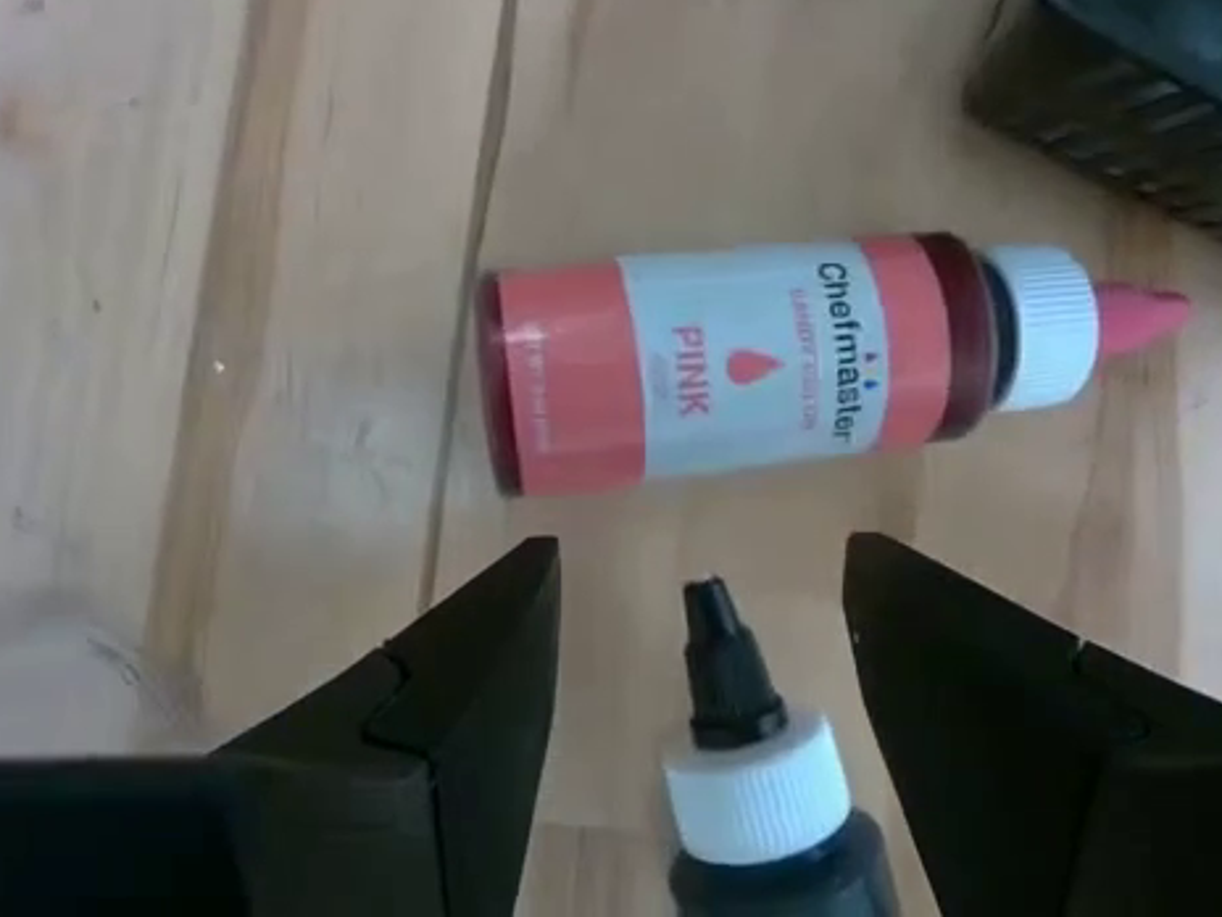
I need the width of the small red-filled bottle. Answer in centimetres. 3.3 centimetres
